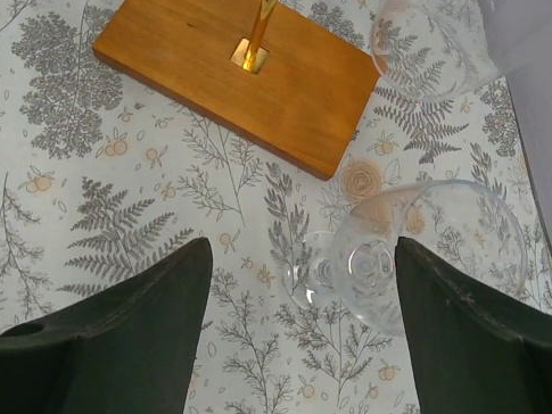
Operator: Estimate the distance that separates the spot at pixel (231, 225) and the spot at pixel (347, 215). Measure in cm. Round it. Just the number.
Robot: 10
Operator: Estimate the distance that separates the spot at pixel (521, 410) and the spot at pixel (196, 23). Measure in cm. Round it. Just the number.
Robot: 36
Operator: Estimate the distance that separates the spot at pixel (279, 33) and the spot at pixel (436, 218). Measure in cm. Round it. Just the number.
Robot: 21
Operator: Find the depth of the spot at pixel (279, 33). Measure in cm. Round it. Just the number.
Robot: 38
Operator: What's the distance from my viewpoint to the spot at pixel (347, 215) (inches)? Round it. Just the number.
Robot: 15
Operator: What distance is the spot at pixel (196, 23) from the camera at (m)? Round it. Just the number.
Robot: 0.36
